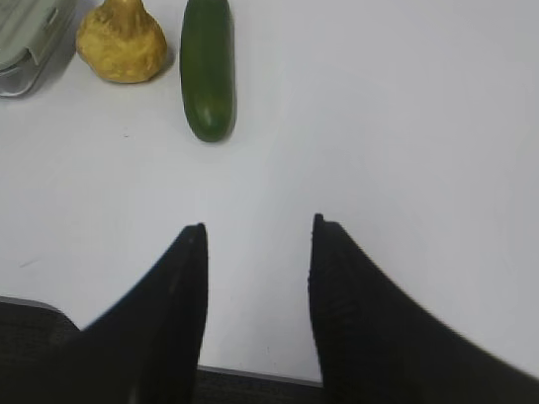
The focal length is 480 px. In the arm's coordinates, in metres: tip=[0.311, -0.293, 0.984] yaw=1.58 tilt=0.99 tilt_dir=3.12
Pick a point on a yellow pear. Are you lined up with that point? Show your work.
Yellow pear: pixel (120, 40)
Spot straight below the gripper: (238, 382)
Offset right in the image ≈ -0.097 m
Offset up in the image ≈ 0.245 m
Image right, in the arm's axes = (cos(yaw), sin(yaw)) = (cos(1.58), sin(1.58)) = (-0.009, 1.000)
Image up, in the arm's axes = (-sin(yaw), cos(yaw)) = (-1.000, -0.009)
Move = offset right × image right + offset up × image up = -0.097 × (-0.009, 1.000) + 0.245 × (-1.000, -0.009) = (-0.244, -0.099) m
Goal = tip + move = (0.311, -0.293) + (-0.244, -0.099) = (0.067, -0.392) m
Length of the move = √((-0.244)² + (-0.099)²) = 0.263 m
Lined up (within 0.02 m)? 0.263 ≥ 0.02, so no
